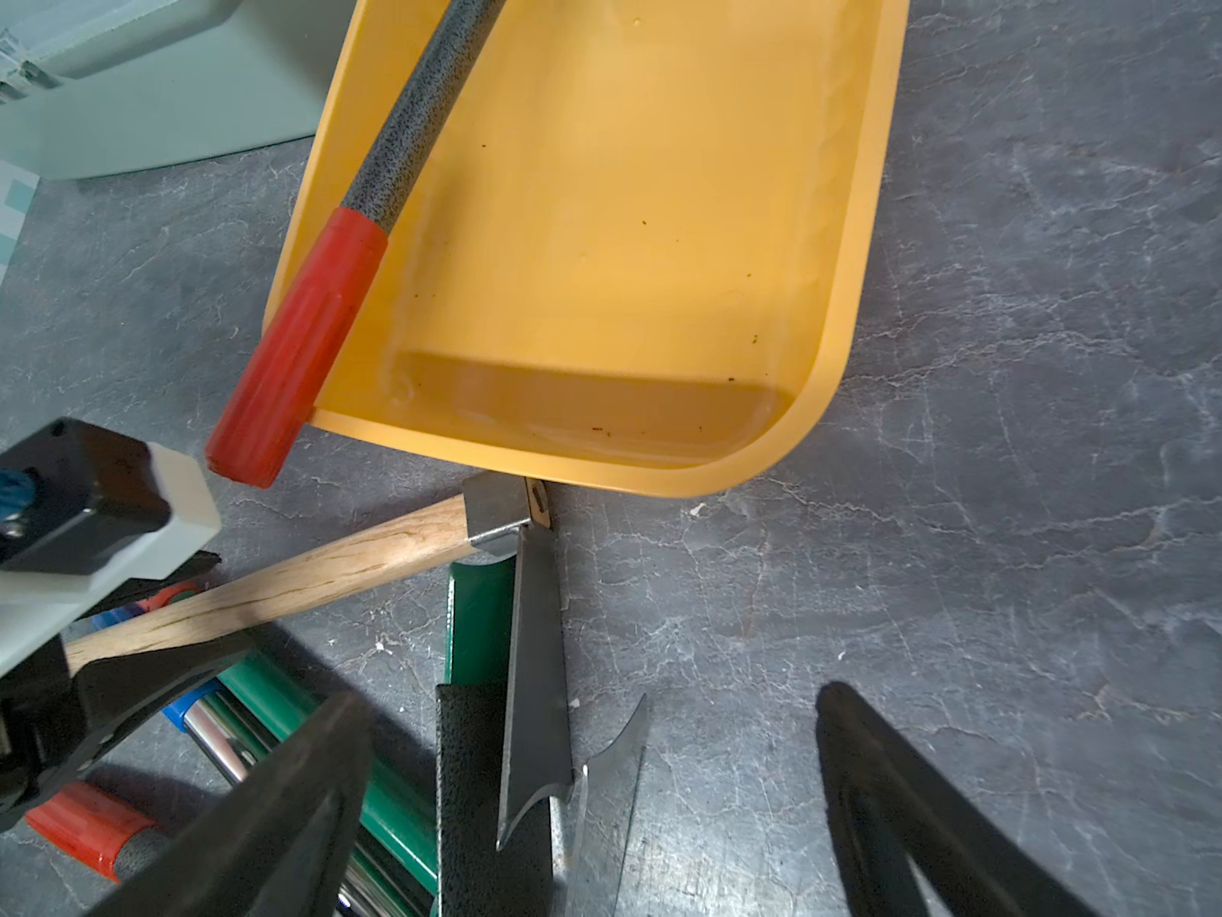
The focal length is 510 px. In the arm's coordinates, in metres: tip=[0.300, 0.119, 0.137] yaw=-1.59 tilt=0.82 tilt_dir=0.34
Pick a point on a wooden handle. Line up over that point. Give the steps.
Wooden handle: pixel (417, 542)
Spot straight below the gripper: (699, 666)
Error right in the picture: about -0.118 m
Error up in the picture: about 0.048 m
Picture right, in the arm's axes = (cos(yaw), sin(yaw)) = (cos(-1.59), sin(-1.59)) = (-0.019, -1.000)
Picture up, in the arm's axes = (-sin(yaw), cos(yaw)) = (1.000, -0.019)
Move = error right * picture right + error up * picture up = -0.118 * (-0.019, -1.000) + 0.048 * (1.000, -0.019) = (0.050, 0.117) m
New position = tip + move = (0.300, 0.119) + (0.050, 0.117) = (0.350, 0.236) m
Length of the move = sqrt(0.050^2 + 0.117^2) = 0.127 m
Lined up already (within 0.02 m)? 0.127 >= 0.02, so no
